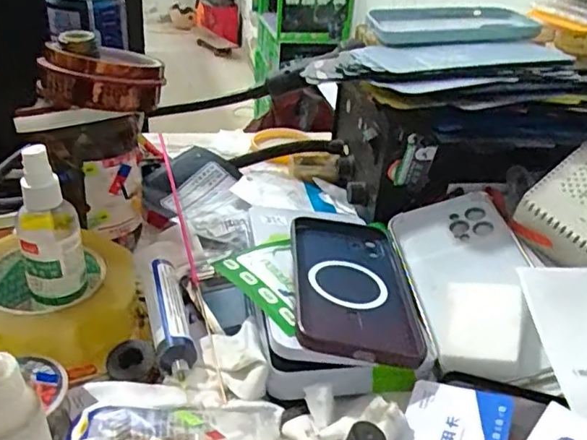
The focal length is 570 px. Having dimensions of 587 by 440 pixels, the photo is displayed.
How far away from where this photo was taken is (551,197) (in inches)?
16.21

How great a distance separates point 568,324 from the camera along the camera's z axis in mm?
342

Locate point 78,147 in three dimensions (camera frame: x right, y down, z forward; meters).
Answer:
(-0.158, -0.054, 0.411)

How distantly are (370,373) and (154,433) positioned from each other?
5.05 inches

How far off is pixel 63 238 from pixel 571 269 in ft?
1.07

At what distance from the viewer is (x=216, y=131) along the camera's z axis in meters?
0.73

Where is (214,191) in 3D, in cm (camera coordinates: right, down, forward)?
(-7.8, -2.9, 55.7)

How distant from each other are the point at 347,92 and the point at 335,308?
0.31 m

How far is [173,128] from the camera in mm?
705

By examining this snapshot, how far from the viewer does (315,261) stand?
1.362ft

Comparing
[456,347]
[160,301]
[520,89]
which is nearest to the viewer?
[456,347]

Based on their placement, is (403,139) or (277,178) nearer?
(403,139)

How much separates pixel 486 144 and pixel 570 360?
0.17 metres

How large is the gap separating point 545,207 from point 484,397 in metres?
0.16

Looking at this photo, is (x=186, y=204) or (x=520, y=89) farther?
(x=186, y=204)

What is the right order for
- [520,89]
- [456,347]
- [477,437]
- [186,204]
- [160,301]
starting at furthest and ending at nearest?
[186,204], [520,89], [160,301], [456,347], [477,437]

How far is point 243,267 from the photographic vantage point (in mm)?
391

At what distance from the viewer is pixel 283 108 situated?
910mm

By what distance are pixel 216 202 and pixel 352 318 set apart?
22.7 centimetres

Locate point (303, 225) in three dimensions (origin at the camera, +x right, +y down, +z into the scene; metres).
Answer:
(0.008, 0.005, 0.452)

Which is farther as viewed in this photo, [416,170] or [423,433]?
[416,170]

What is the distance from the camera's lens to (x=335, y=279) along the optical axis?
39.5 cm

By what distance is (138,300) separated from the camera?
0.42 metres
